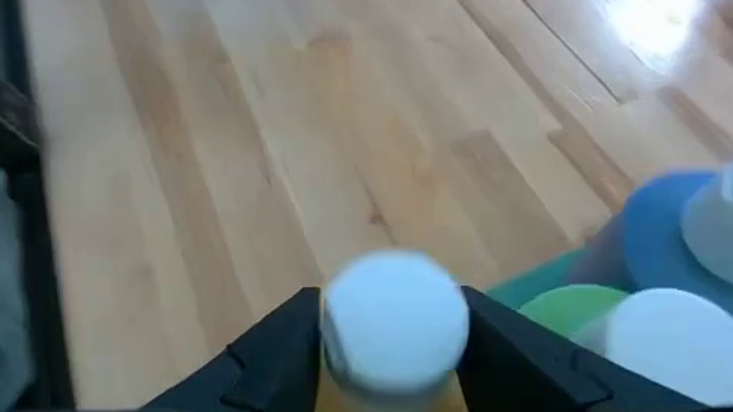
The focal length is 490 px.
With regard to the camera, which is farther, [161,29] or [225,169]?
[161,29]

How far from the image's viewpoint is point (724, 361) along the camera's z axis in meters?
0.088

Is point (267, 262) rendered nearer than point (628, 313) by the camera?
No

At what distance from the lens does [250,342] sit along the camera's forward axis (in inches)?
2.98

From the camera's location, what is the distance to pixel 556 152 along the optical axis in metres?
0.308

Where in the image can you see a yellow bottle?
(383, 411)

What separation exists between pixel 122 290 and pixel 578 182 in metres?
0.273

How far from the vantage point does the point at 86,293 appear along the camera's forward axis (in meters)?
0.270

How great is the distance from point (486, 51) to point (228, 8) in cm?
20.3

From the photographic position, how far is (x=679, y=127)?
0.315m

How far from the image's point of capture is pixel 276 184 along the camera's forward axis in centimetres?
30.4

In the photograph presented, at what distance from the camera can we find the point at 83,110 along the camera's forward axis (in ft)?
1.121

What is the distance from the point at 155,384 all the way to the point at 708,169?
1.102 ft

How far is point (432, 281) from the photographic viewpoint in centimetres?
9.2

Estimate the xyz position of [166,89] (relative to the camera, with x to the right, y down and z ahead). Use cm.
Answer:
(-14.3, -8.3, 34.9)

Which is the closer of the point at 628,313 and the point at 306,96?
the point at 628,313

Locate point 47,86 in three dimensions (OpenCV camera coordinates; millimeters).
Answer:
(-236, -88, 355)

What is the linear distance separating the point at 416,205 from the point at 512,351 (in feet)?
0.711
